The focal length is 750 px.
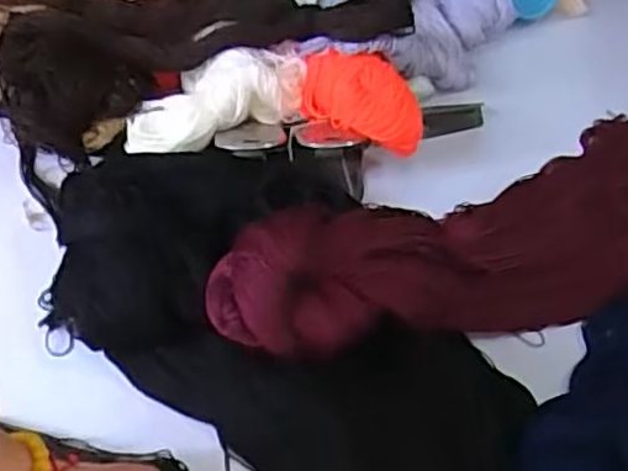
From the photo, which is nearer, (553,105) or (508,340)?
(508,340)

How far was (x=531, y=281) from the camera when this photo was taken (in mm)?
523

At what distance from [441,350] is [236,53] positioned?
28.2 centimetres

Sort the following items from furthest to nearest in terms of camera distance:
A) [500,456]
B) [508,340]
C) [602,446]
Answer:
1. [508,340]
2. [500,456]
3. [602,446]

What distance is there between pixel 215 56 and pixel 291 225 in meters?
0.184

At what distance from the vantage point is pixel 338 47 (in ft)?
1.939

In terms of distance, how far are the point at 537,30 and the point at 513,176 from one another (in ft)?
0.626

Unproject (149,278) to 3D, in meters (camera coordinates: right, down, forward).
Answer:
(-0.113, 0.029, 0.521)

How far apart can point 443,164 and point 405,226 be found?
12.0cm

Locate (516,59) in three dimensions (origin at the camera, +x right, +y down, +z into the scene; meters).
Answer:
(0.191, -0.166, 0.709)

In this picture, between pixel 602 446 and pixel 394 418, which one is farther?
pixel 394 418

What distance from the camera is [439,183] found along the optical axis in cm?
61.0

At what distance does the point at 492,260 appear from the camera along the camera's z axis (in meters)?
0.546

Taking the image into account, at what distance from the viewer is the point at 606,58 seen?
0.710 m

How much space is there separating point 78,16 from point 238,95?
5.64 inches

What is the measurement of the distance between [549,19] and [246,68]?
32.4cm

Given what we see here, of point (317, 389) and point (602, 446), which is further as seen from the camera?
point (317, 389)

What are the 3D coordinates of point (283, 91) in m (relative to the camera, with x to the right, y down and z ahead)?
(-0.025, -0.117, 0.614)

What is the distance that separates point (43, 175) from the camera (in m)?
0.621

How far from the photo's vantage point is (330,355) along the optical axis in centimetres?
50.2

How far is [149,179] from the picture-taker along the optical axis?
554 mm

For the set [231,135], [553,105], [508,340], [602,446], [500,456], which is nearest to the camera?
[602,446]

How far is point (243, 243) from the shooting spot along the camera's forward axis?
0.483 metres
